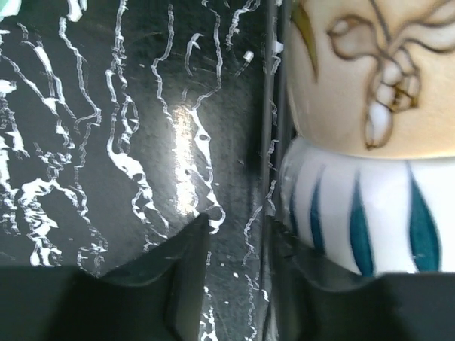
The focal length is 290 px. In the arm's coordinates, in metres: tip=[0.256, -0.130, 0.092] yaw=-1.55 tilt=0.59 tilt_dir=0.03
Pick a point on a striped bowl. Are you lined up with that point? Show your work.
Striped bowl: at (377, 218)
Going straight down, the gripper lands at: (240, 179)
Offset right in the picture ≈ 0.042 m
Offset up in the picture ≈ 0.026 m (measured parallel to the ground, though from here the point appears below the landing spot)
Picture right, in the arm's axes = (cos(yaw), sin(yaw)) = (cos(-1.55), sin(-1.55)) = (0.021, -1.000)
Picture up, in the arm's axes = (-sin(yaw), cos(yaw)) = (1.000, 0.021)
Move = offset right × picture right + offset up × picture up = 0.042 × (0.021, -1.000) + 0.026 × (1.000, 0.021) = (0.027, -0.041) m
New position = tip + move = (0.256, -0.130) + (0.027, -0.041) = (0.283, -0.171) m
Length of the move = √(0.027² + (-0.041)²) = 0.049 m
Lined up (within 0.02 m)? 0.049 ≥ 0.02, so no
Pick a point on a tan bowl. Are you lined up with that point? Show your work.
Tan bowl: at (377, 75)
Going straight down, the gripper lands at: (240, 179)
Offset right in the picture ≈ 0.037 m
Offset up in the picture ≈ 0.065 m
Picture right, in the arm's axes = (cos(yaw), sin(yaw)) = (cos(-1.55), sin(-1.55)) = (0.021, -1.000)
Picture up, in the arm's axes = (-sin(yaw), cos(yaw)) = (1.000, 0.021)
Move = offset right × picture right + offset up × picture up = 0.037 × (0.021, -1.000) + 0.065 × (1.000, 0.021) = (0.066, -0.036) m
New position = tip + move = (0.256, -0.130) + (0.066, -0.036) = (0.322, -0.166) m
Length of the move = √(0.066² + (-0.036)²) = 0.075 m
Lined up (within 0.02 m)? 0.075 ≥ 0.02, so no
